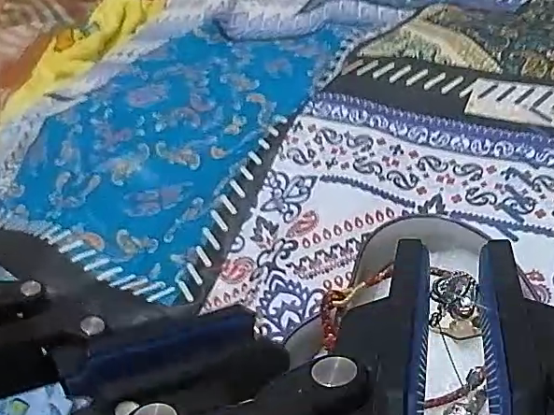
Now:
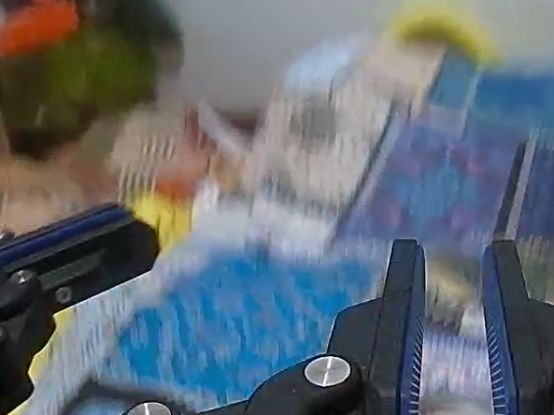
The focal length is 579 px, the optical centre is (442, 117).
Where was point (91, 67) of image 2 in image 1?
out of view
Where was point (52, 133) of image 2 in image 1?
out of view
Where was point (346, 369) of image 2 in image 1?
on the gripper
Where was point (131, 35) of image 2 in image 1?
out of view
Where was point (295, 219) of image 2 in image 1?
out of view
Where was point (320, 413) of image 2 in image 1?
on the gripper
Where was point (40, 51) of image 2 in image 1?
out of view
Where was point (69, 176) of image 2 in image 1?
out of view
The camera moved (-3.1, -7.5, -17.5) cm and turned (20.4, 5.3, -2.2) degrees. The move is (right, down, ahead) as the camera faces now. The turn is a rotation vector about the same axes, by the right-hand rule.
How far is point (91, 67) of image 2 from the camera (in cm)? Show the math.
In image 1: out of view, so can't triangulate
Estimated depth ≈ 153.5 cm
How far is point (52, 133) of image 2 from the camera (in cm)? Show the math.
In image 1: out of view, so can't triangulate
Estimated depth ≈ 148.6 cm
